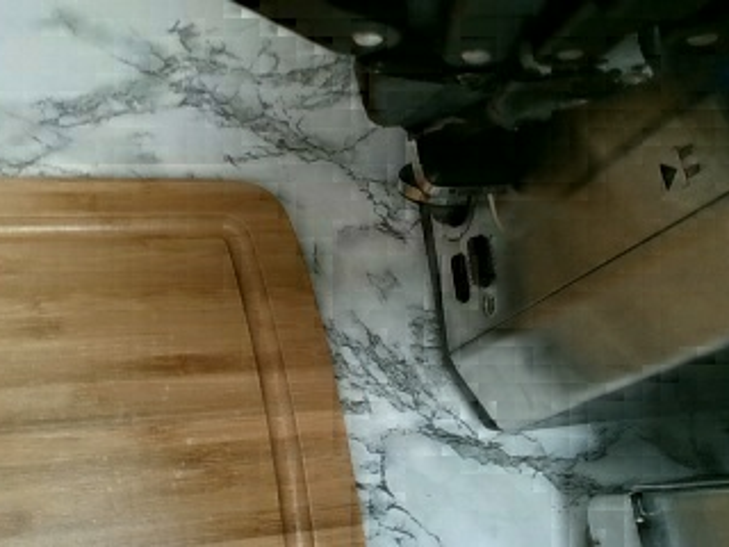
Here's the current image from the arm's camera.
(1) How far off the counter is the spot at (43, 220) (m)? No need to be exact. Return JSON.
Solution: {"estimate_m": 0.02}
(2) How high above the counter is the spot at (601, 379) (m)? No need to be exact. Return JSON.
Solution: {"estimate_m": 0.09}
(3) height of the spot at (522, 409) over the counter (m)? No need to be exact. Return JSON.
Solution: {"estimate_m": 0.05}
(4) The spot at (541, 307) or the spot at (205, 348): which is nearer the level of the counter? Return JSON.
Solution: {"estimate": "spot at (205, 348)"}
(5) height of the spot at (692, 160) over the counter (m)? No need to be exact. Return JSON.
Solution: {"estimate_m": 0.15}
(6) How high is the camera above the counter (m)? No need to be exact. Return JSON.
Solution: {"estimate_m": 0.25}
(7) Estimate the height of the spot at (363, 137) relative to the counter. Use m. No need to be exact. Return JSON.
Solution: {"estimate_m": 0.00}
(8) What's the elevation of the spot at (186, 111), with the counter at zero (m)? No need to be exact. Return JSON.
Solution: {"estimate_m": 0.00}
